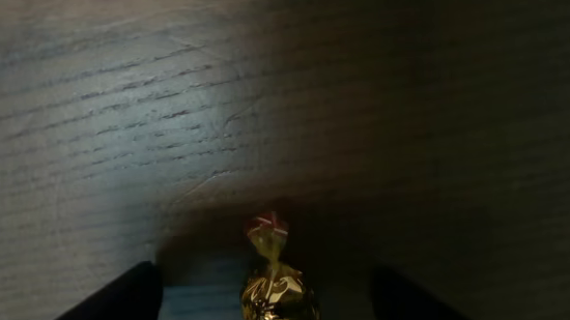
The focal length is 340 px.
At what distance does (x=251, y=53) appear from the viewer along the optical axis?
0.088 meters

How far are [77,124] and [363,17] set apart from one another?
0.266 ft

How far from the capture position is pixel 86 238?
0.314 feet

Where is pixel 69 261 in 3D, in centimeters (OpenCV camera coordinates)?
(-6.3, 3.0, 9.7)

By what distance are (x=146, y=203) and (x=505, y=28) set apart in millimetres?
108

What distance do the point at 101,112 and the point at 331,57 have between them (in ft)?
0.207

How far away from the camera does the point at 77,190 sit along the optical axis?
93 mm

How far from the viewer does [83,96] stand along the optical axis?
0.088 metres

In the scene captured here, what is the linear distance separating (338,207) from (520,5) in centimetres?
7.1

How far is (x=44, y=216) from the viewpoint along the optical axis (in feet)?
0.307

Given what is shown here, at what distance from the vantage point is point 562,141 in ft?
0.321

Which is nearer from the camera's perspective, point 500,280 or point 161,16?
point 161,16

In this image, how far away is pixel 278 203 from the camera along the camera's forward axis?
97mm

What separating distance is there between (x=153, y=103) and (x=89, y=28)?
0.079ft

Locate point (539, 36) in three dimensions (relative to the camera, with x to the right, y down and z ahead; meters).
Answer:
(0.067, -0.033, 0.092)

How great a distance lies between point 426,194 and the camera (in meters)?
0.099

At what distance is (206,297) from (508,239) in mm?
92

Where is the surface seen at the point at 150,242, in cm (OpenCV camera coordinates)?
(-3.9, 2.4, 9.7)

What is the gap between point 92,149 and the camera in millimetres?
91

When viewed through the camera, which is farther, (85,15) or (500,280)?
(500,280)
